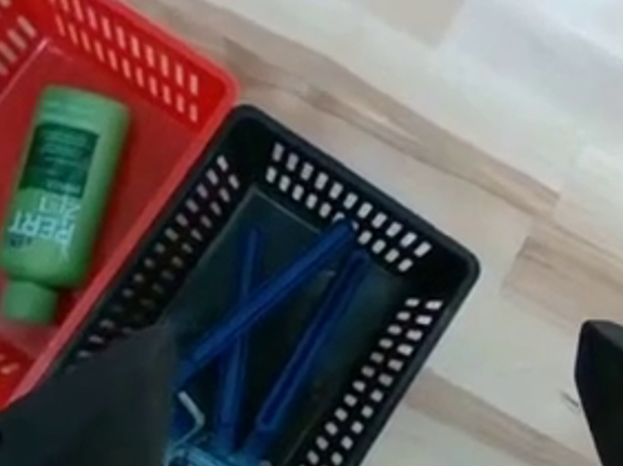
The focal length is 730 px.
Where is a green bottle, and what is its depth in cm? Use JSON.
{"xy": [78, 123], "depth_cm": 29.5}
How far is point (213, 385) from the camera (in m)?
0.300
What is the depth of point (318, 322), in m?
0.304
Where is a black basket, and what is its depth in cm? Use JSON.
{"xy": [267, 180], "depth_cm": 31.6}
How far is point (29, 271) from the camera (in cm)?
28.6
